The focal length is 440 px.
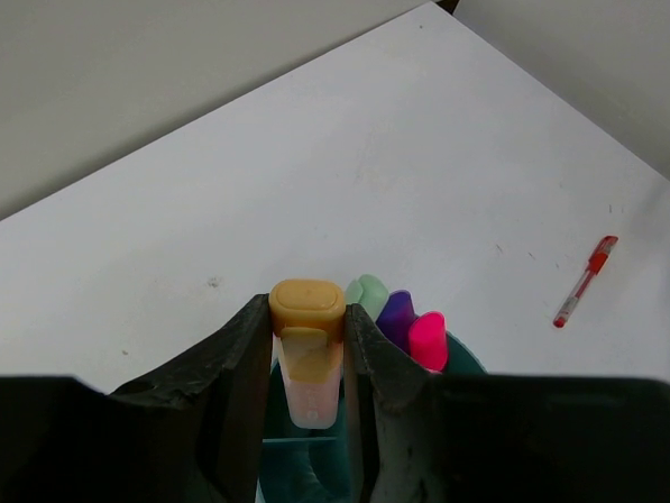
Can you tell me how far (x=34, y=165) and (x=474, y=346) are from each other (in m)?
0.379

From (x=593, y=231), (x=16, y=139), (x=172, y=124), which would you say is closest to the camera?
(x=16, y=139)

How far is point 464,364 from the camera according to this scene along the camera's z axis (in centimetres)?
26.4

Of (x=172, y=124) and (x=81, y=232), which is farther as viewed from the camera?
(x=172, y=124)

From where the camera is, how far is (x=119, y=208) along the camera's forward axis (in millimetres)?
359

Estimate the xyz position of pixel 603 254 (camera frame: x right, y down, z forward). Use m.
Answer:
(0.283, 0.003, 0.467)

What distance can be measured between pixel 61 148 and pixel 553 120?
21.86 inches

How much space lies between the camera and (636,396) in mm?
33

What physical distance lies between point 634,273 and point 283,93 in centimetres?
42.2

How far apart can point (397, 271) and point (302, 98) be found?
0.712 feet

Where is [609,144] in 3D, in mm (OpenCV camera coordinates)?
(358, -139, 580)

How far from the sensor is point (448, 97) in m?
0.543

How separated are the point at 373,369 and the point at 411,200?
372mm

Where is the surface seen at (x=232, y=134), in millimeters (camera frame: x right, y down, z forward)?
(-99, -113, 427)

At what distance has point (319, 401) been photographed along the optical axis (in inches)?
6.89

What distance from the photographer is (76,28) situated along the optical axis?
27.4 centimetres

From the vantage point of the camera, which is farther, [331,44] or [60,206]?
[331,44]

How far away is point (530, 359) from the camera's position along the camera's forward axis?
1.274 ft

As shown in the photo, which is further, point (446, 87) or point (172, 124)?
point (446, 87)

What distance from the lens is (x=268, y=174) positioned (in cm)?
41.5

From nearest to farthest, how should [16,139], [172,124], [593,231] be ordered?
1. [16,139]
2. [172,124]
3. [593,231]

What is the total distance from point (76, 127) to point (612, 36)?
2.075 ft

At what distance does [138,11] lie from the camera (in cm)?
30.0
